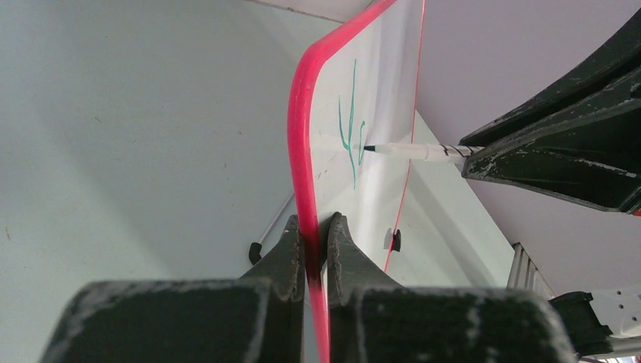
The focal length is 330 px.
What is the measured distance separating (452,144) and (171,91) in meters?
0.715

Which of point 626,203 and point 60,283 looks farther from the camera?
point 60,283

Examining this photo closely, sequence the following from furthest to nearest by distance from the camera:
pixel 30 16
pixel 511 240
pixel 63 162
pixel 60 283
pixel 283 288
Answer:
pixel 511 240, pixel 30 16, pixel 63 162, pixel 60 283, pixel 283 288

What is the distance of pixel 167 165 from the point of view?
306 mm

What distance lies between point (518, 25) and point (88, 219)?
0.849m

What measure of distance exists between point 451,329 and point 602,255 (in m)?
0.967

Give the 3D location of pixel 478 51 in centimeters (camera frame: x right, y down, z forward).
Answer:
(36.8, -30.8, 76.2)

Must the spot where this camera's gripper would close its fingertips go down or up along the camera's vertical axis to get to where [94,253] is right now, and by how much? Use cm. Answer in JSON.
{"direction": "down", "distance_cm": 3.3}

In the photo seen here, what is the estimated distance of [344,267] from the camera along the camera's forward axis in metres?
0.086

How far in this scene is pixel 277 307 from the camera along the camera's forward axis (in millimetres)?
43

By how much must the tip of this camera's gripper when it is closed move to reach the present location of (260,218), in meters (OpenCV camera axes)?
(-0.065, 0.020, 0.196)

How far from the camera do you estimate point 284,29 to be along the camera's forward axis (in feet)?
1.965

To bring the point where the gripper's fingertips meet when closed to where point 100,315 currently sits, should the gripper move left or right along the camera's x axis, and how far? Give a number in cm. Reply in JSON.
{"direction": "left", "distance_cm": 2.1}

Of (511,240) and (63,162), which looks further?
(511,240)

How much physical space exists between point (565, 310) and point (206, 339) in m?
0.650

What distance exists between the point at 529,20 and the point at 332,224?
806 mm

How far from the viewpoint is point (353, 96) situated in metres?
0.141

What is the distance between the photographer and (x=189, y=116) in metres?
0.353

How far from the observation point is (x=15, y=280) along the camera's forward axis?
0.200 metres

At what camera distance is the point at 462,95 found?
0.808 metres

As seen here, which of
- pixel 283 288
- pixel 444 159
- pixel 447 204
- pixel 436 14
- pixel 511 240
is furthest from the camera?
pixel 511 240

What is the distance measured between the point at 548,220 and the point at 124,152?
88.8 cm

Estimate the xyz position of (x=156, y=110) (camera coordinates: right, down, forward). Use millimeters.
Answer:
(-170, -73, 331)

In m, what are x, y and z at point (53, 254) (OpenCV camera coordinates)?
(-0.182, 0.049, 0.218)

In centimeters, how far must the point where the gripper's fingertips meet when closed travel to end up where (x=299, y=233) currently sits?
3.5

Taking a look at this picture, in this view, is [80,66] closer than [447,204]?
Yes

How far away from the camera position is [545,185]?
0.580ft
